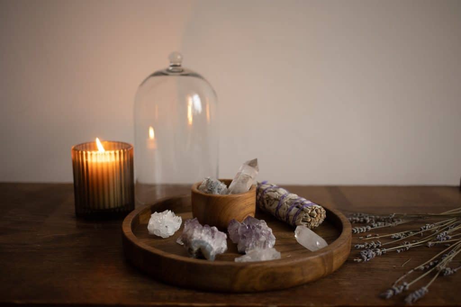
In camera coordinates, the lit candle at (102, 177) has a depth of 907 millimetres.
In camera coordinates, the round wooden tray has a depth of 697 millimetres.
In camera coordinates, the glass cloche has a depth of 1062 millimetres.
